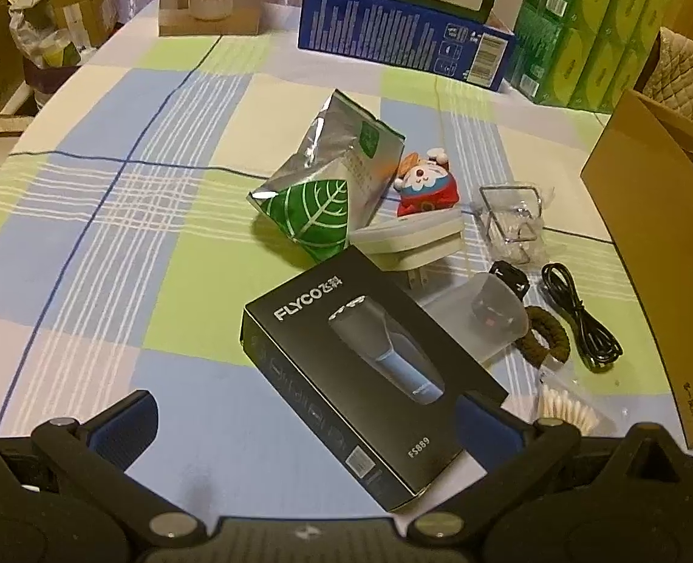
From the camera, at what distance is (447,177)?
13.71 inches

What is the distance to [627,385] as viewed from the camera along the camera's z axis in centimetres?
30.6

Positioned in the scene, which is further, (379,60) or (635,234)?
(379,60)

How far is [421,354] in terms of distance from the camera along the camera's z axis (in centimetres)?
23.1

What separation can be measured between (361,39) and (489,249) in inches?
13.36

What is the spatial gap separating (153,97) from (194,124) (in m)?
0.071

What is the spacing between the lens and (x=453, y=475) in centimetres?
23.8

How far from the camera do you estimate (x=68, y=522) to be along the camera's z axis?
0.168ft

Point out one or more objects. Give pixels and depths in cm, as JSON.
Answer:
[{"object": "table", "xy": [88, 277], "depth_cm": 27.0}, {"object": "black shaver box", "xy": [367, 368], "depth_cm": 22.0}]

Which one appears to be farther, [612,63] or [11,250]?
[612,63]

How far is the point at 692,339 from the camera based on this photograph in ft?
0.966

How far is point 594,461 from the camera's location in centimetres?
8.2

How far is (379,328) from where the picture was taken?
0.236 m

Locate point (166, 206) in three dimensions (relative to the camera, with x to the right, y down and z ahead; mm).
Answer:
(-136, -58, 325)

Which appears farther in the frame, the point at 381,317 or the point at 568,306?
the point at 568,306

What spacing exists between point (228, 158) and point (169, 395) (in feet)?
0.720

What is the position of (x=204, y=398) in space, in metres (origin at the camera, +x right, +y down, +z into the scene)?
(-0.078, 0.065, 0.238)

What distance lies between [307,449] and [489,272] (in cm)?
18.3
